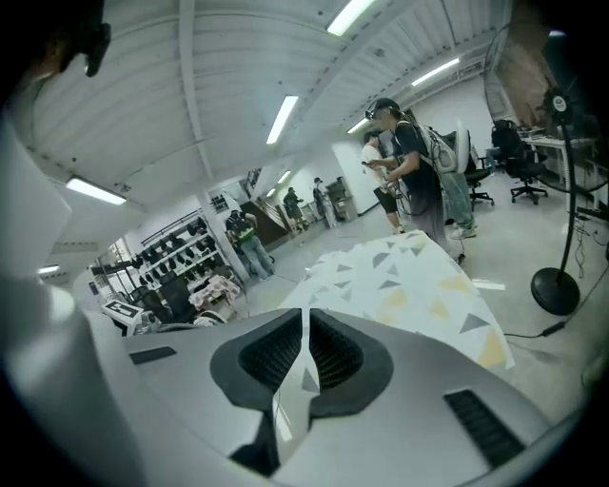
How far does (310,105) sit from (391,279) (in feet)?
10.541

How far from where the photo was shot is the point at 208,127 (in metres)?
1.758

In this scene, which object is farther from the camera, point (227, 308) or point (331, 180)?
point (331, 180)

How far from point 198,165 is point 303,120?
8.229 ft

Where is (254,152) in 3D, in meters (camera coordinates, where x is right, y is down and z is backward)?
(-1.382, -2.265, -3.405)

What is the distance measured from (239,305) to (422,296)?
104.78 inches

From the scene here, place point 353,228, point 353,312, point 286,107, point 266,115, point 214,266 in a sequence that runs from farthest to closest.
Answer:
point 353,228
point 214,266
point 266,115
point 286,107
point 353,312

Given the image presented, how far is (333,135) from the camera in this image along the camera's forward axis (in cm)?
388.0

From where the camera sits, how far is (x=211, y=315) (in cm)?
146.9

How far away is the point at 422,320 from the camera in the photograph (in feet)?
0.822

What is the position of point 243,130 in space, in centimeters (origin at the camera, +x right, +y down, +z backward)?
(-125.0, -211.2, -233.4)

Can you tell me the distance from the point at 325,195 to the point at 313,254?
6.734 feet

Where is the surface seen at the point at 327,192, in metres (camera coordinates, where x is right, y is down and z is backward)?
(0.702, -1.470, -4.571)

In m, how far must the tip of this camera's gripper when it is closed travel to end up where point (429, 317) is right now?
0.345

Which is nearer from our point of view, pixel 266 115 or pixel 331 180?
pixel 266 115

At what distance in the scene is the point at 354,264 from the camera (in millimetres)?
626

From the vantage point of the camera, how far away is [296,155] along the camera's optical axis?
14.226ft

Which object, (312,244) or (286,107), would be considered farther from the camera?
(312,244)

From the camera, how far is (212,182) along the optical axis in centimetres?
322.2

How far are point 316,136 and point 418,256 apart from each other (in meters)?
4.740

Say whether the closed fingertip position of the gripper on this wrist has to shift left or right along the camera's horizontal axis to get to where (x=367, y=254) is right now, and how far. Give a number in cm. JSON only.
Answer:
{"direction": "right", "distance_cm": 29.7}

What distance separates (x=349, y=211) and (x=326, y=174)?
4.702ft

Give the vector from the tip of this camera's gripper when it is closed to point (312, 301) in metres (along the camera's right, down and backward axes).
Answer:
(0.031, 0.193, -0.423)

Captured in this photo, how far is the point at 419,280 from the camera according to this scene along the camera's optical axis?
14.07 inches

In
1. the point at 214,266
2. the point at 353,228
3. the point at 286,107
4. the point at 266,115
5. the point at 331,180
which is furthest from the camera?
the point at 331,180

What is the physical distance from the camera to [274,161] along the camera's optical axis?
13.103 ft

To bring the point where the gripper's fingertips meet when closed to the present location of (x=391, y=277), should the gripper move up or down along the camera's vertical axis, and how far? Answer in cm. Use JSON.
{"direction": "down", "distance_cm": 8.2}
